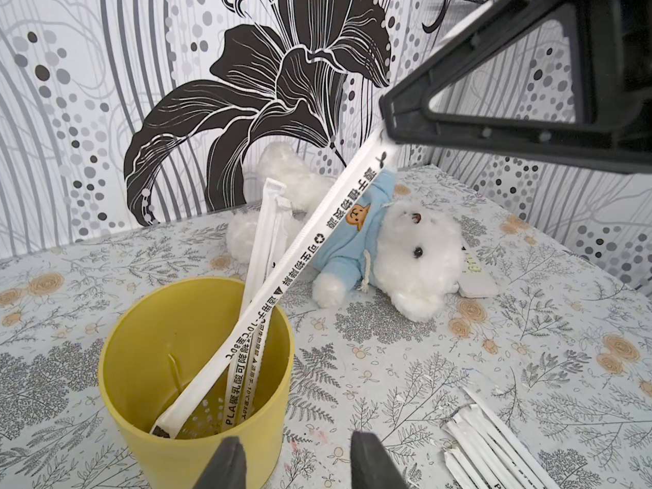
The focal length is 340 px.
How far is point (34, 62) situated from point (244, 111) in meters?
0.276

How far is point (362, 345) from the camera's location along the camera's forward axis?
0.419 m

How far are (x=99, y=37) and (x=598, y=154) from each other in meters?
0.516

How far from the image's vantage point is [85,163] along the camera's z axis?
46.6 centimetres

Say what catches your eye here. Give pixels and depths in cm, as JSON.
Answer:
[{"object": "teddy", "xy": [415, 256], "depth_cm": 42.7}, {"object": "gripped straw", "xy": [302, 246], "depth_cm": 14.3}, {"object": "container", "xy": [158, 467], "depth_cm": 18.1}]

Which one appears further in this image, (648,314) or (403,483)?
(648,314)

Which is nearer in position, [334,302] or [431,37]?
[334,302]

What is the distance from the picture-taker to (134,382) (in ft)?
0.746

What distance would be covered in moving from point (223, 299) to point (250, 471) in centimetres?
11.0

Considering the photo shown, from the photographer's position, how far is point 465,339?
1.472 ft

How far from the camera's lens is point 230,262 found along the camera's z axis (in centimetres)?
49.3

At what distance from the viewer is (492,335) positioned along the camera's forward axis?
46.1 cm

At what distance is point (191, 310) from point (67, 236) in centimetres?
38.2

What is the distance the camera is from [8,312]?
37.8 centimetres

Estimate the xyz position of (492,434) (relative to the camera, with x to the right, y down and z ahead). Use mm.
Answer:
(162, 176, 357)

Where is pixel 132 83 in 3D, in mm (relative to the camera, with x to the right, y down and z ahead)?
(-264, -204, 452)

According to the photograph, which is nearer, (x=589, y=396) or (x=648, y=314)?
(x=589, y=396)

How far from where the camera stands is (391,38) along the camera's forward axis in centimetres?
65.2
